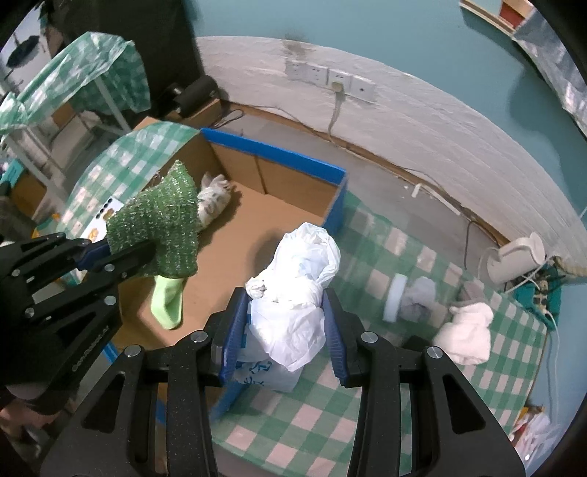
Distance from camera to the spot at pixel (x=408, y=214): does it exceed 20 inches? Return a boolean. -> True
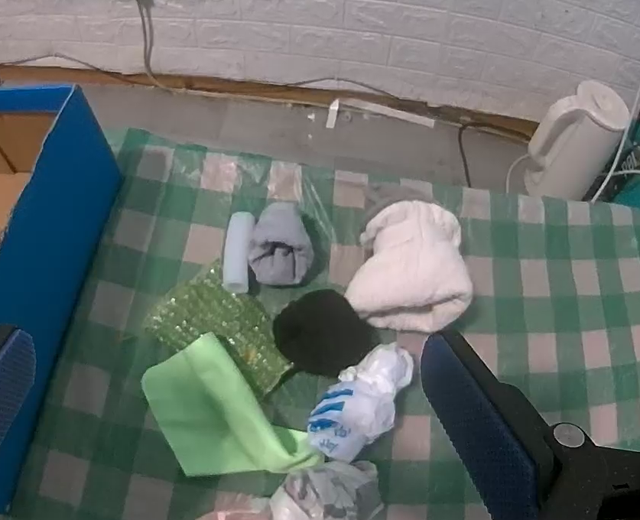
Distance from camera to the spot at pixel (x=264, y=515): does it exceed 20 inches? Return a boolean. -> False
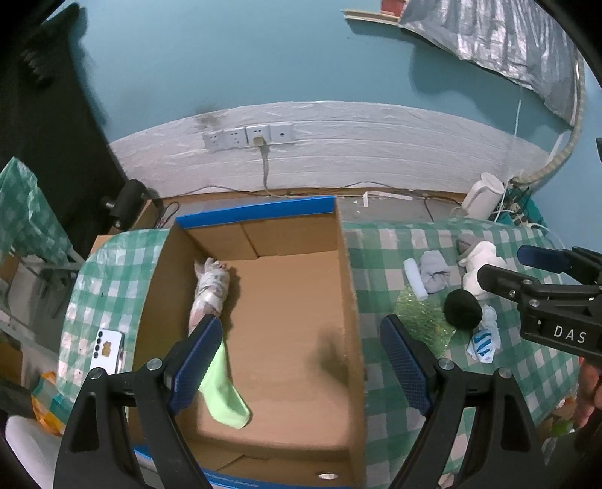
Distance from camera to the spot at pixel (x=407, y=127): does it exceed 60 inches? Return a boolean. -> False
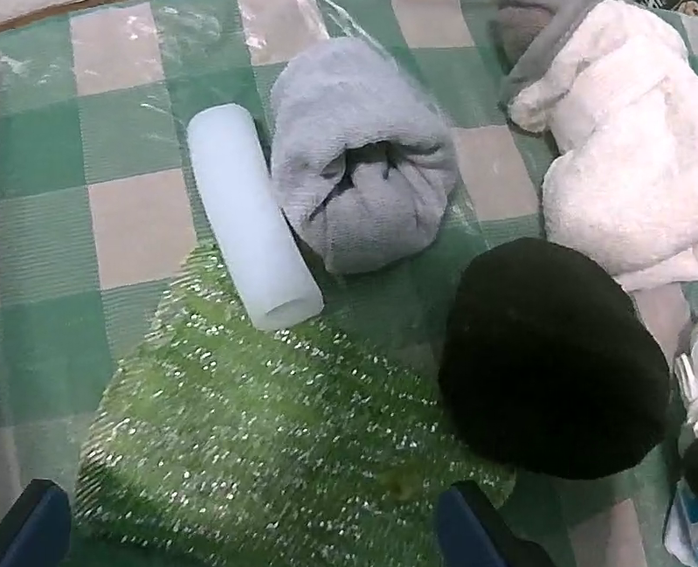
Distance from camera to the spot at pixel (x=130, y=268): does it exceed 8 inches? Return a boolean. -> False
